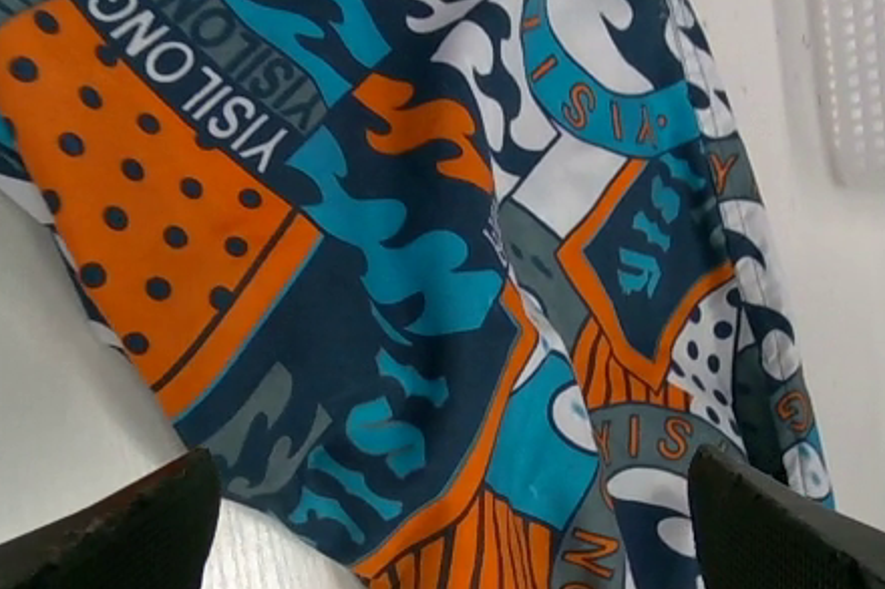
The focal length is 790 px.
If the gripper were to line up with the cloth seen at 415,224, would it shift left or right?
Left.
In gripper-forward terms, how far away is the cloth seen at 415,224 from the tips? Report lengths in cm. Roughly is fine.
12 cm.
